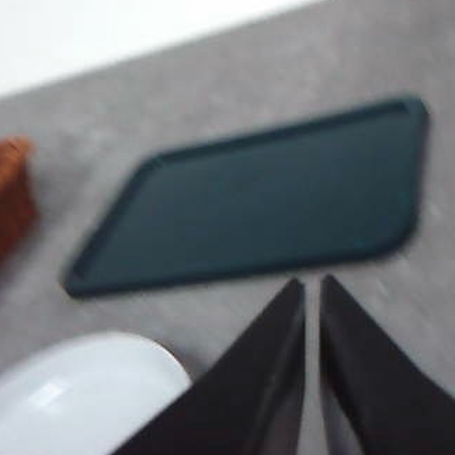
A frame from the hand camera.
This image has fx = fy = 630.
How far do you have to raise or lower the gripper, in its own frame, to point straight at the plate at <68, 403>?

It's 19.4 cm down in the gripper's frame.

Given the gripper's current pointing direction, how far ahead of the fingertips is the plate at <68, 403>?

It's 17.9 cm.

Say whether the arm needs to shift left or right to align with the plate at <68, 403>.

Left, as far as I can tell.

